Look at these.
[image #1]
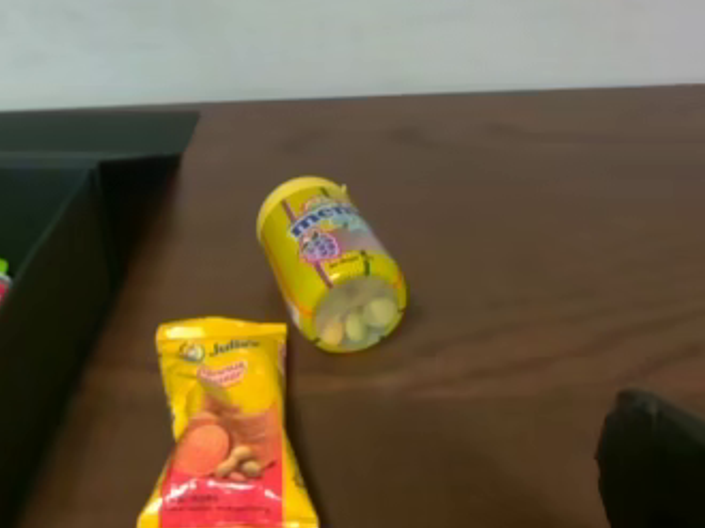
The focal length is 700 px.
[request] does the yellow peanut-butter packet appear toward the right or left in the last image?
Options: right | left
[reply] left
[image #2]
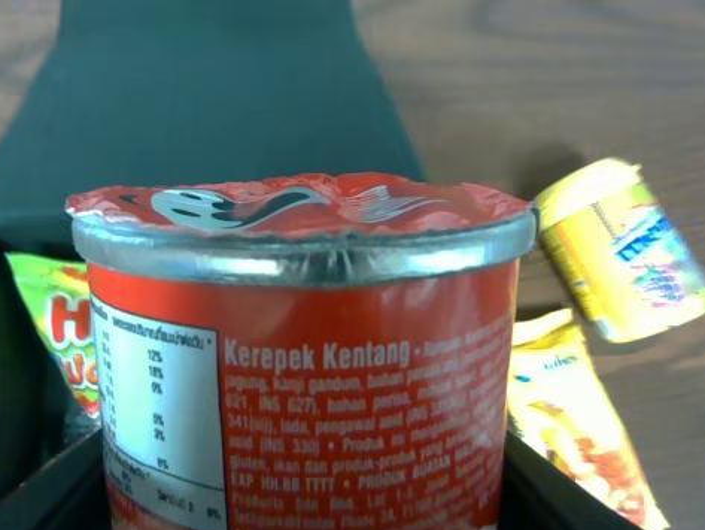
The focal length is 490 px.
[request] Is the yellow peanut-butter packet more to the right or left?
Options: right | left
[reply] right
